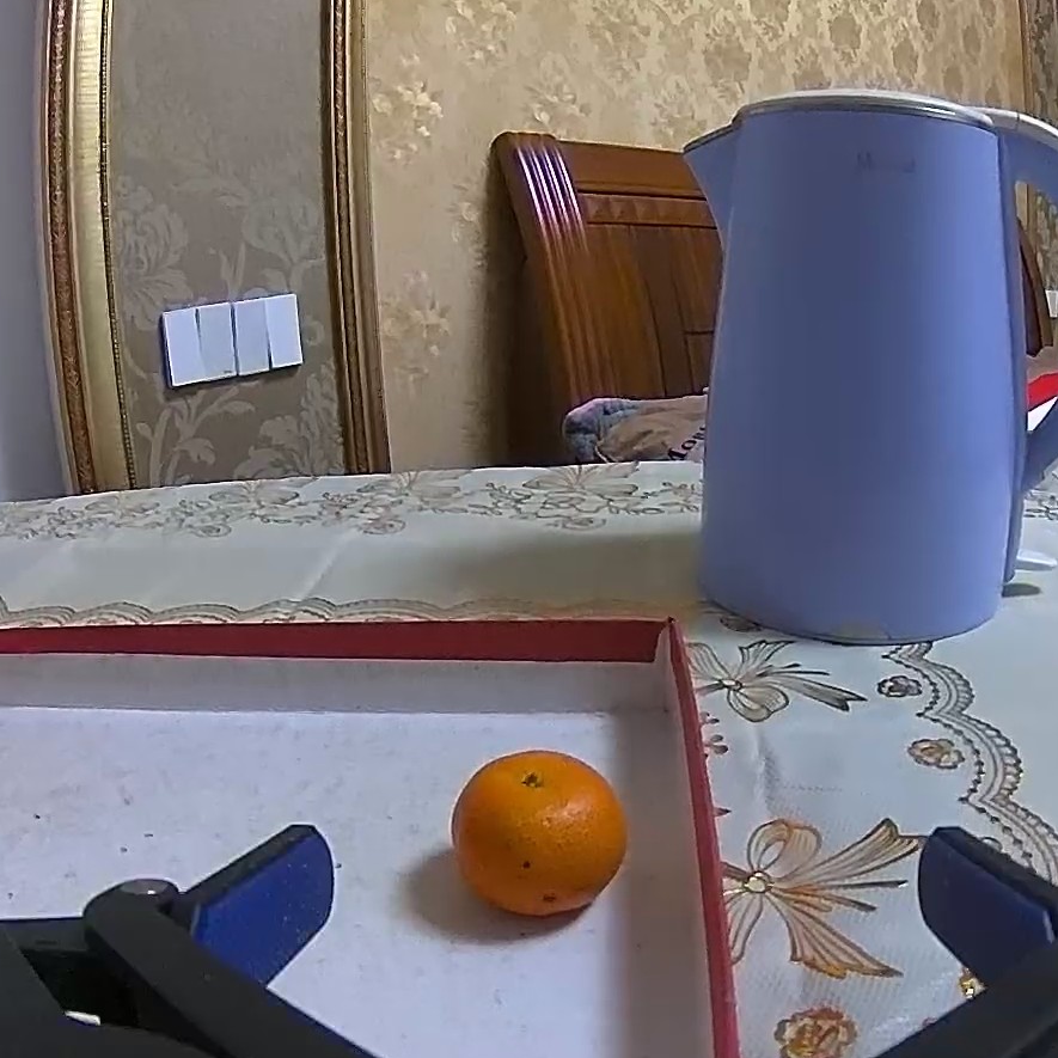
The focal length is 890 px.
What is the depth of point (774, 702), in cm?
32.3
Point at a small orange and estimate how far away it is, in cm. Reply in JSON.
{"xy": [533, 827], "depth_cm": 20.7}
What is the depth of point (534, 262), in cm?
117.8
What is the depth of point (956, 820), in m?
0.250
